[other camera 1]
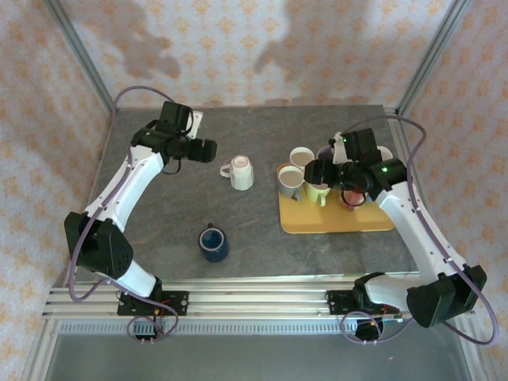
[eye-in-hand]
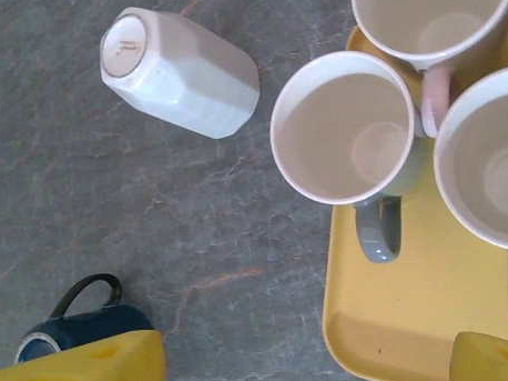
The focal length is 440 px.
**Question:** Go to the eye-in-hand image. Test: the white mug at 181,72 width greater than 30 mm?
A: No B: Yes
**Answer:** B

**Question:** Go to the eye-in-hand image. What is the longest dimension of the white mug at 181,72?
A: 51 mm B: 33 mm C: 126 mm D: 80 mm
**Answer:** C

